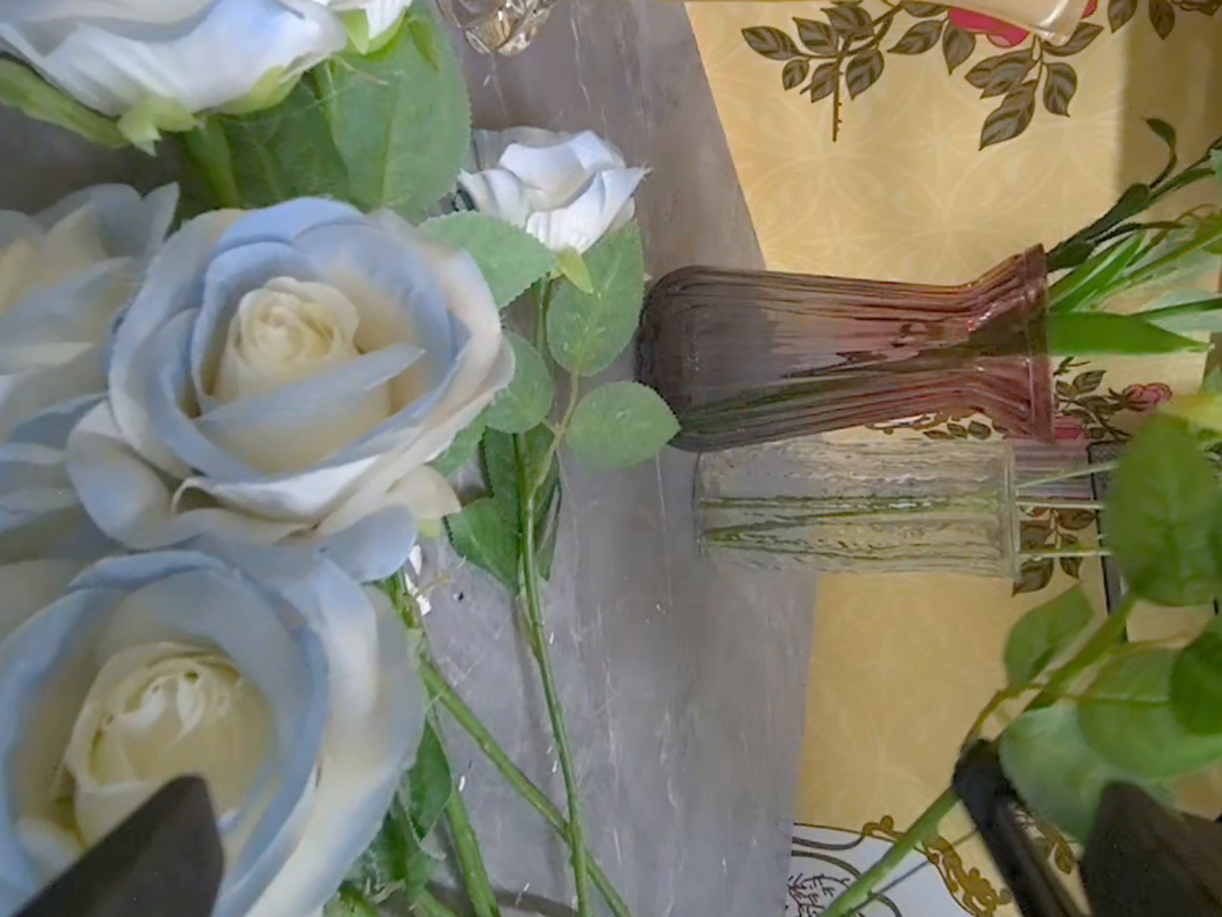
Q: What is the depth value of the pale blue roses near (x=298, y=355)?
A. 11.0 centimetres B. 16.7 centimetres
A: B.
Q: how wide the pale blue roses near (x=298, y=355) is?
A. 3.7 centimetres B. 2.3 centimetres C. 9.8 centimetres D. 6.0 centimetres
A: D.
